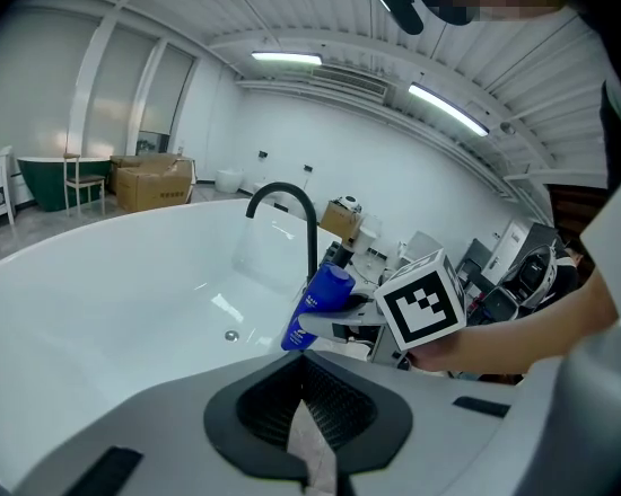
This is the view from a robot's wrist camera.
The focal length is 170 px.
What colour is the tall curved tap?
Black.
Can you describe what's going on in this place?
A gripper is being used beside a large white bathtub in a bright, white-walled room. A person's arm reaches in from the right near a cube with a black-and-white marker, and there are cardboard boxes, a chair and assorted equipment in the background.
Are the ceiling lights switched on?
Yes, the lights on the ceiling are glowing.
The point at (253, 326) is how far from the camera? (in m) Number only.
0.82
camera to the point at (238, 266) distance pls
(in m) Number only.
1.18
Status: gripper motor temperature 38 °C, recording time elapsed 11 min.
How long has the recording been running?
The recording has been running for 11 minutes.
